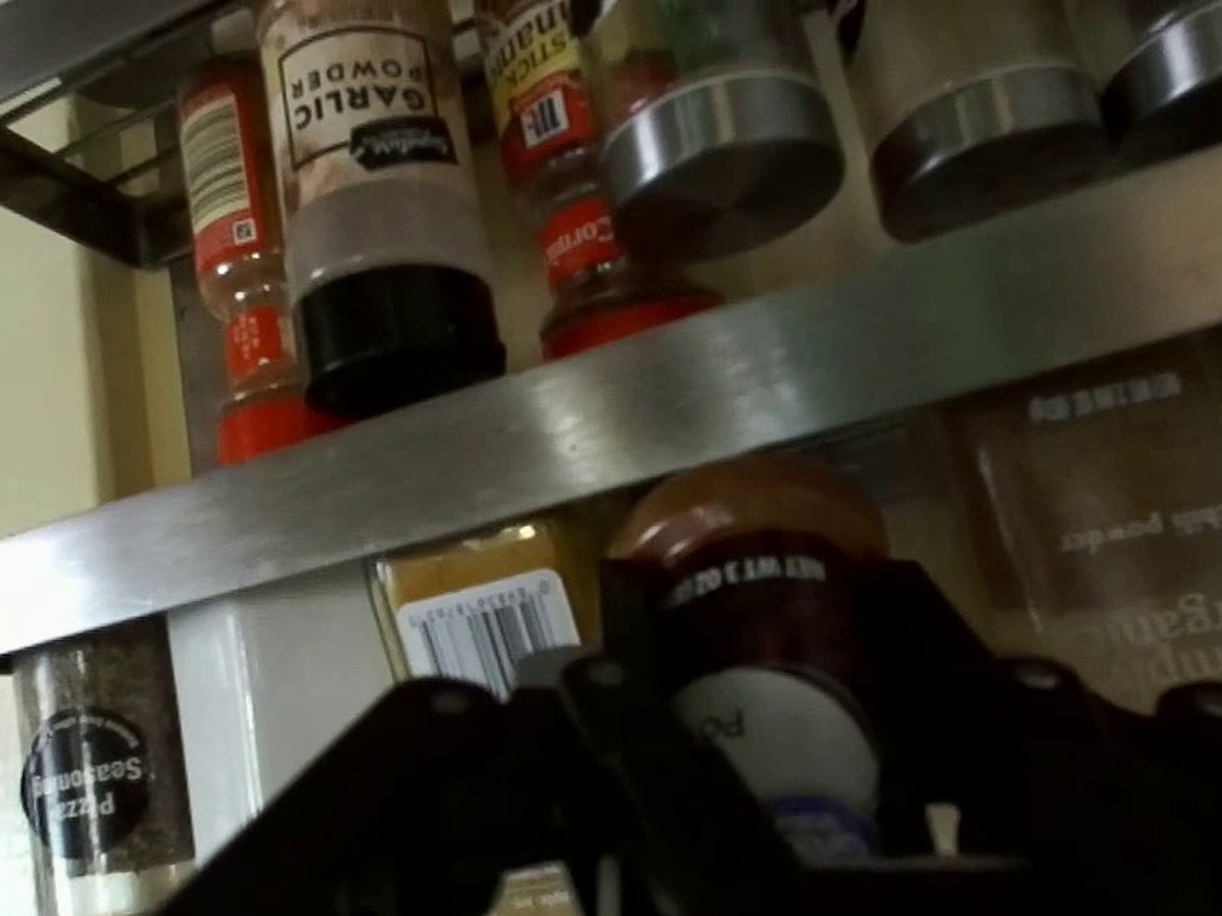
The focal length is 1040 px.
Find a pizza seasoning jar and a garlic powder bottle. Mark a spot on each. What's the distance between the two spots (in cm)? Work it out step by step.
Pizza seasoning jar: at (105, 783), depth ≈ 22.4 cm
Garlic powder bottle: at (381, 187), depth ≈ 21.1 cm
Offset in the image plane ≈ 13.8 cm
Depth offset = 22.4 - 21.1 = 1.3 cm
Straight-line distance = sqrt(offset in the image plane^2 + depth offset^2) = sqrt(13.8^2 + 1.3^2) = 13.9 cm
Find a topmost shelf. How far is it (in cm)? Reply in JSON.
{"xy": [527, 441], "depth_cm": 17.8}
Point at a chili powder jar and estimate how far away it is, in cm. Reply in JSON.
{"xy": [1123, 541], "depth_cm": 15.6}
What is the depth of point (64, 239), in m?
0.317
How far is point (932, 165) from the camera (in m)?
0.197
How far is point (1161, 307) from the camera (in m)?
0.145
